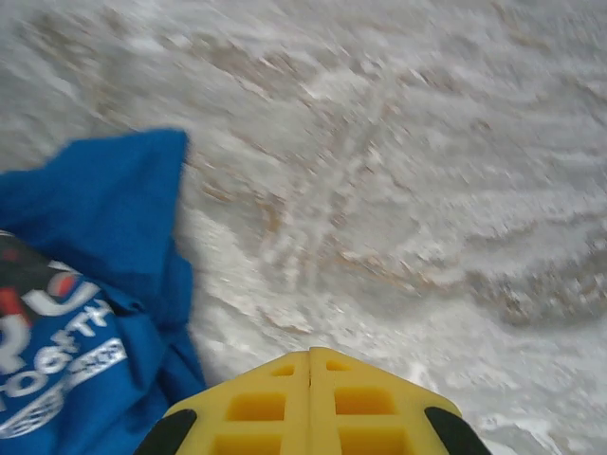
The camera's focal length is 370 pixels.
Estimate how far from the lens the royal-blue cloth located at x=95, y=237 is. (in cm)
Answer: 25.8
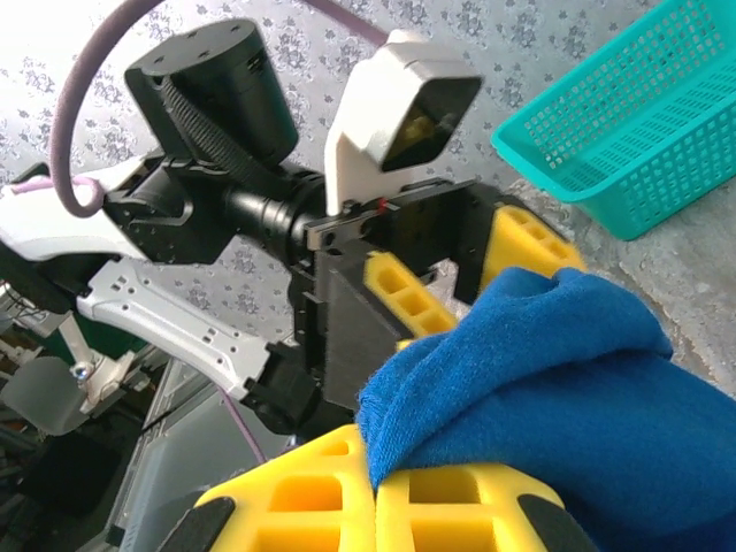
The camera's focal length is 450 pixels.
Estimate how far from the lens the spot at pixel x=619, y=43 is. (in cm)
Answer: 56.8
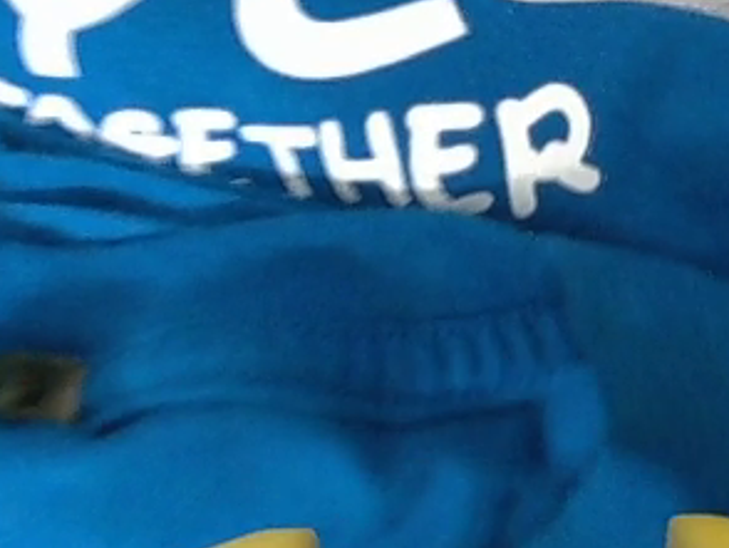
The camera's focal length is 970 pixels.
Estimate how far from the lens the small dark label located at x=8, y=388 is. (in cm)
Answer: 13.4
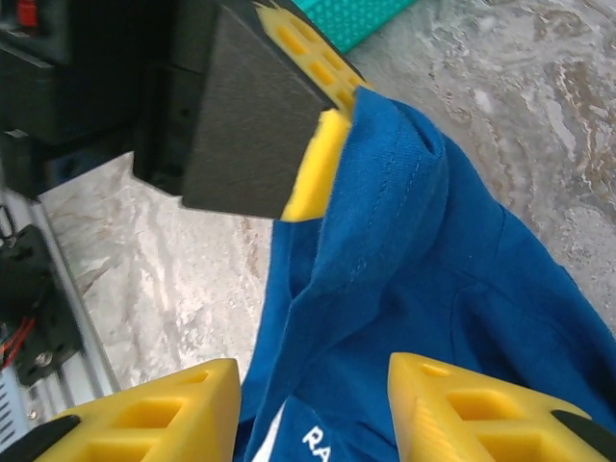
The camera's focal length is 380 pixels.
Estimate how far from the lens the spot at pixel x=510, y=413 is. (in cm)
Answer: 6.5
